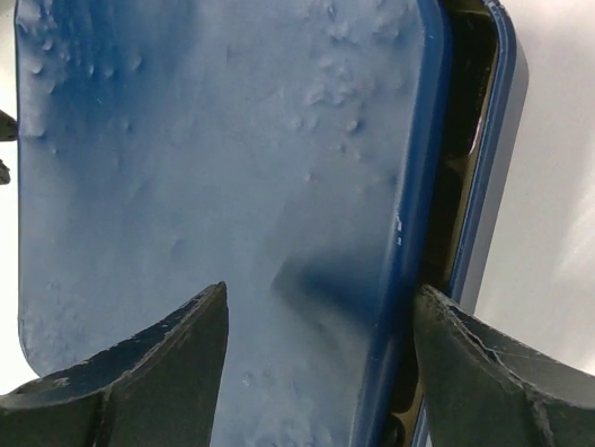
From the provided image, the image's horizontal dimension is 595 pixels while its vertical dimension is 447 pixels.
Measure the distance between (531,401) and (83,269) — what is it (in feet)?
0.618

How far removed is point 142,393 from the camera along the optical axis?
0.262 ft

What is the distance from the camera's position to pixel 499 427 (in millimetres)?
72

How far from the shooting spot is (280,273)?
0.157m

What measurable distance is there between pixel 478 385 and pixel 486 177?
71 millimetres

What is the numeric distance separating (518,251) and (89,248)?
171 mm

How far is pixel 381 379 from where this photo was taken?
0.468 feet

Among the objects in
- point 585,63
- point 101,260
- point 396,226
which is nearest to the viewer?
point 396,226

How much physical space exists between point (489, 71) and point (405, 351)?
0.276ft

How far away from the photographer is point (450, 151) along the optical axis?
0.456ft

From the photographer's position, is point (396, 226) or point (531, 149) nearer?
point (396, 226)

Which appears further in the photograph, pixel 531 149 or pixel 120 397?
pixel 531 149

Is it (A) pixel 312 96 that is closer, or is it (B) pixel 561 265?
(A) pixel 312 96

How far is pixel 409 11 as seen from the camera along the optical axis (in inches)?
4.95

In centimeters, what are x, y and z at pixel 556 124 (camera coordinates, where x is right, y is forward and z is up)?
(9.3, 17.0, 3.5)

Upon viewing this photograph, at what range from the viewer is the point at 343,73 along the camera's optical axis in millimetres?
138

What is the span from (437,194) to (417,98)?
0.030 metres

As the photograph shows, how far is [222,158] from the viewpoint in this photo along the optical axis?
16.5 cm

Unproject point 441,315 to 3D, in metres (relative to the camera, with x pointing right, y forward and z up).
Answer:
(0.034, 0.112, -0.022)

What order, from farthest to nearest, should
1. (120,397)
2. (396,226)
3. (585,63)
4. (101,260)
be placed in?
1. (101,260)
2. (585,63)
3. (396,226)
4. (120,397)

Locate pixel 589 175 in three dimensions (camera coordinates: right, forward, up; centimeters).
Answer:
(10.3, 16.6, 1.7)

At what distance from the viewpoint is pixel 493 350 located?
8.9cm

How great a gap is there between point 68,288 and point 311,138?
0.442 ft
